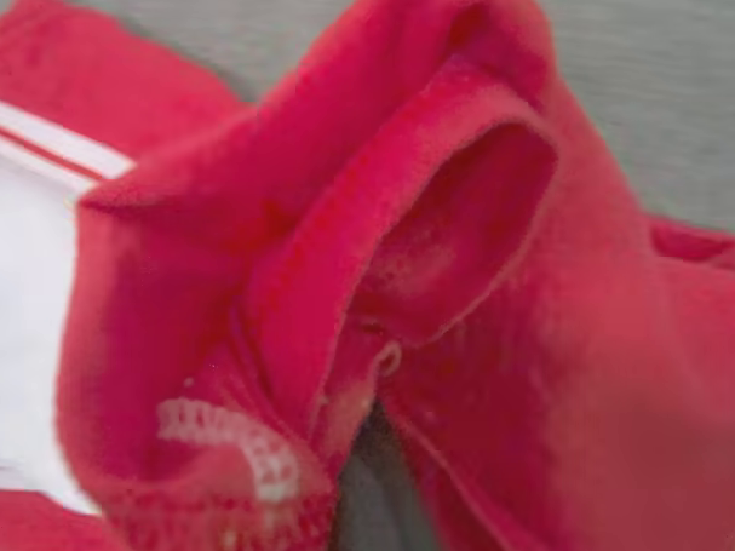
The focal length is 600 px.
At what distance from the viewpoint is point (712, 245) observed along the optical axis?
17.3 centimetres

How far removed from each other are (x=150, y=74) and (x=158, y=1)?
44mm

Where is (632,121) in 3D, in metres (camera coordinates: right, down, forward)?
(0.078, -0.046, 0.183)

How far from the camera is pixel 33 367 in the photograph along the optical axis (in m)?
0.163

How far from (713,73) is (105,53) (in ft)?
0.625

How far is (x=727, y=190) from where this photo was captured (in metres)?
0.179

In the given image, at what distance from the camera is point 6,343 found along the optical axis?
0.537 ft

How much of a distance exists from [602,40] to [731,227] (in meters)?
0.066

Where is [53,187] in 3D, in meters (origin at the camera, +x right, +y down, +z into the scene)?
(-0.097, -0.027, 0.174)

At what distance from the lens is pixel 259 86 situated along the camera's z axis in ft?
0.646

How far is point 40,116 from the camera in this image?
182mm

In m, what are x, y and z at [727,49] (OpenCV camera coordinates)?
(0.106, -0.067, 0.184)

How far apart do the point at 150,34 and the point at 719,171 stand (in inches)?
7.49

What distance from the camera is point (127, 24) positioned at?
0.209 meters

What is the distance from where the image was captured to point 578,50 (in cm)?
18.8

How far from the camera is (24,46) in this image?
7.53 inches
